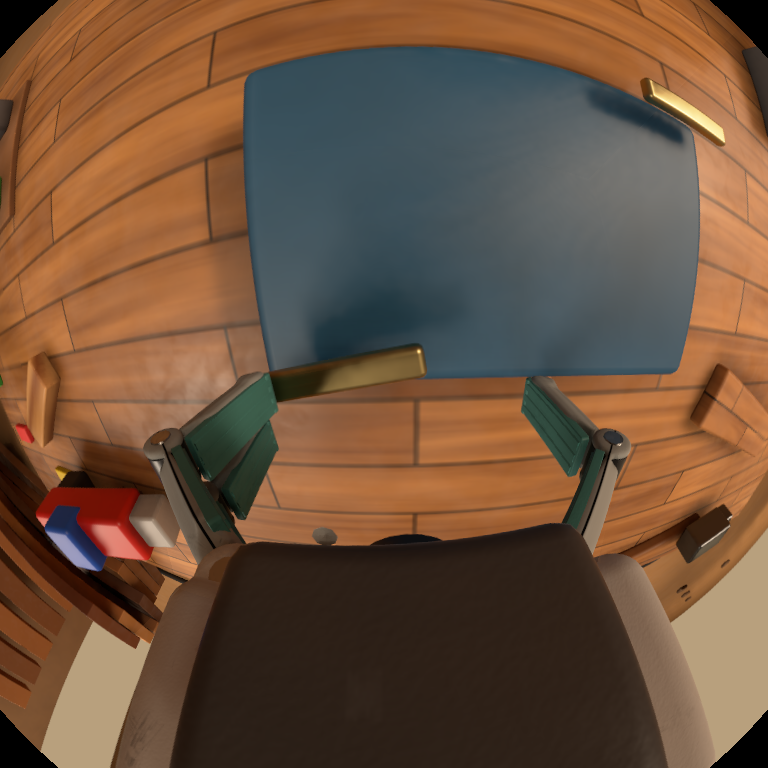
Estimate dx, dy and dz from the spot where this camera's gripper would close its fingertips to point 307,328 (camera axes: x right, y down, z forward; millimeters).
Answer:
(-40, -35, 3)

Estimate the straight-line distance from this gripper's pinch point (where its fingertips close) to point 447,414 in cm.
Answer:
8.9

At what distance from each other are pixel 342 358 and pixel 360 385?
0.013 m

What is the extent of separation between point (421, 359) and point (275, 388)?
2.43 inches

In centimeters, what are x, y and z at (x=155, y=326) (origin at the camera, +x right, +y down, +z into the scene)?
(-18.0, -4.5, 18.9)

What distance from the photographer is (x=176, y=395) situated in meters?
0.216

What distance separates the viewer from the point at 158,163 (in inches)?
5.22

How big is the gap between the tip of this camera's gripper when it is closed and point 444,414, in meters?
0.088

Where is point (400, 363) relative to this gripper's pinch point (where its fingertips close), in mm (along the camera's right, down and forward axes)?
(1, -17, -17)

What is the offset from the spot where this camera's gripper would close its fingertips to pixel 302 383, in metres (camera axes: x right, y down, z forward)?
(-0.038, -0.009, -0.011)

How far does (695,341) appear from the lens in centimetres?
16.9

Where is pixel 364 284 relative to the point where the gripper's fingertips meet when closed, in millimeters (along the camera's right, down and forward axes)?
(-14, -52, -7)

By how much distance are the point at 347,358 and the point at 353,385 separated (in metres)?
0.011

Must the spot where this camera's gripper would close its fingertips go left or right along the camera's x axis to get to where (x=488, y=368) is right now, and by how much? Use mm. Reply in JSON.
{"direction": "right", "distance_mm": 45}

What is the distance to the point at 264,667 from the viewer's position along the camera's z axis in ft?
0.039

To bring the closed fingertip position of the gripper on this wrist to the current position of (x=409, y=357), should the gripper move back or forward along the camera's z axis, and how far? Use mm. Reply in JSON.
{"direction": "back", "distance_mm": 18}

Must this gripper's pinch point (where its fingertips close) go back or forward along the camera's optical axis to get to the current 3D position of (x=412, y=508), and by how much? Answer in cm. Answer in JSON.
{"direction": "forward", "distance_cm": 12.3}

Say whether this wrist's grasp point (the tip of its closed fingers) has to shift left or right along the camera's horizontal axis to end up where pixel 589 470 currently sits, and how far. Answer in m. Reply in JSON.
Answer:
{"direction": "right", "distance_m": 0.054}

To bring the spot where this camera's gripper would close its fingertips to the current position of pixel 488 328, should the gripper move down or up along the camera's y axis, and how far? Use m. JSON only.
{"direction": "up", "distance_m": 0.034}

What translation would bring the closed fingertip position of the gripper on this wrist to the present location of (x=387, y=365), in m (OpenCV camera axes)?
(-0.004, -0.016, -0.016)
